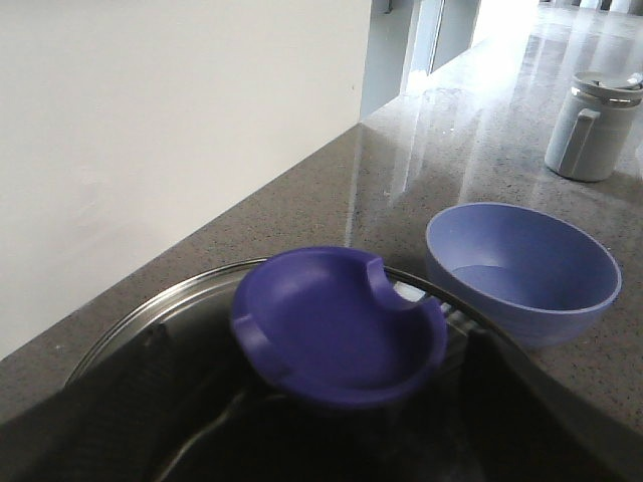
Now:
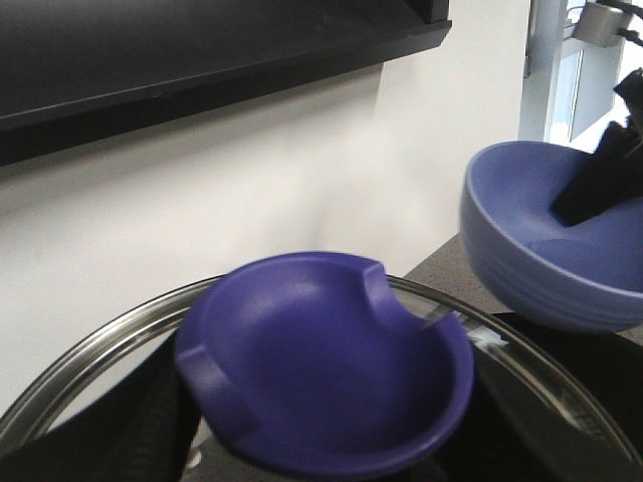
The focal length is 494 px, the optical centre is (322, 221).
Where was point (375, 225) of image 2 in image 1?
[165, 145]
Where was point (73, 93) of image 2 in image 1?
out of view
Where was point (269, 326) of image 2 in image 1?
moved
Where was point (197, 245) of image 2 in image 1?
out of view
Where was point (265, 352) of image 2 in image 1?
moved
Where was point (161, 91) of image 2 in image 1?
out of view
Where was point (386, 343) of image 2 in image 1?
moved
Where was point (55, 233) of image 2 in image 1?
out of view
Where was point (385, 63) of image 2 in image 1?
out of view
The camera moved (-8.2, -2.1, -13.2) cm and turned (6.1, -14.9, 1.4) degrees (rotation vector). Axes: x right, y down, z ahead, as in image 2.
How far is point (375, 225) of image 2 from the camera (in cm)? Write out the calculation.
Match in image 1: (165, 145)
Lens distortion: small
Without the rotation = (165, 145) rotated by (-6.1, 14.9, -1.4) degrees = (298, 203)
Disparity in x = 298 - 375 = -77 px
Pixels from centre = 298 - 322 = -24 px
Depth = (focal length * move right - pixels from centre * move ahead) / disparity = (494 * (-8.2) - (-24) * (-13.2)) / (-77) = (-4050.8 - 316.8) / (-77) = -4367.6 / (-77) = 56.7 cm
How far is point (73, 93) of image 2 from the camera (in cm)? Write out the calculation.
Match in image 1: out of view, so can't triangulate
Depth by eye ≈ 23.8 cm
